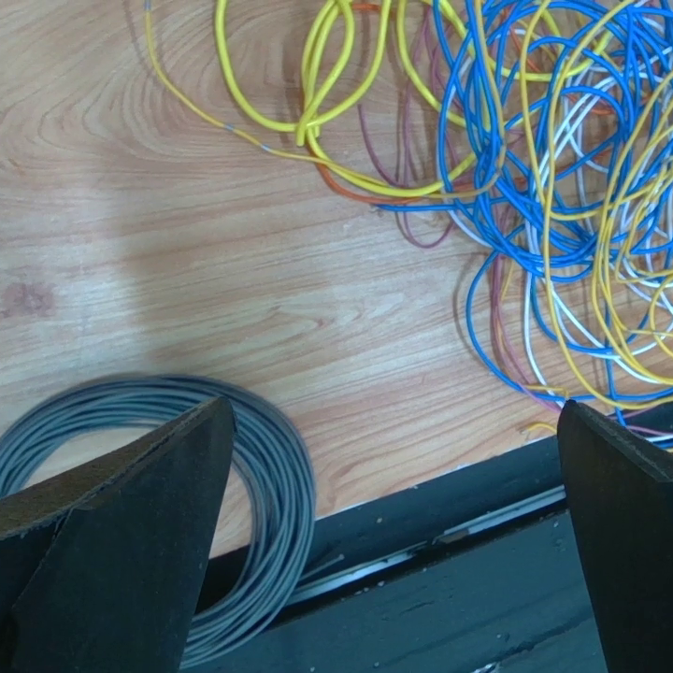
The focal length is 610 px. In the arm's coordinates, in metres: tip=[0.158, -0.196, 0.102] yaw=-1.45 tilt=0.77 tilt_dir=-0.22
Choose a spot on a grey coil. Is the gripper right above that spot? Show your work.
Grey coil: at (121, 403)
Going straight down, the gripper lands at: (321, 354)
Error right in the image ~ -0.072 m
Error up in the image ~ -0.012 m
Image right, in the arm's axes = (cos(yaw), sin(yaw)) = (cos(-1.45), sin(-1.45)) = (0.121, -0.993)
Image up, in the arm's axes = (-sin(yaw), cos(yaw)) = (0.993, 0.121)
Move = error right * image right + error up * image up = -0.072 * (0.121, -0.993) + (-0.012) * (0.993, 0.121) = (-0.021, 0.070) m
Goal = tip + move = (0.158, -0.196) + (-0.021, 0.070) = (0.137, -0.126) m
Length of the move = sqrt((-0.021)**2 + 0.070**2) = 0.073 m
Lined up (within 0.02 m)? 0.073 >= 0.02, so no
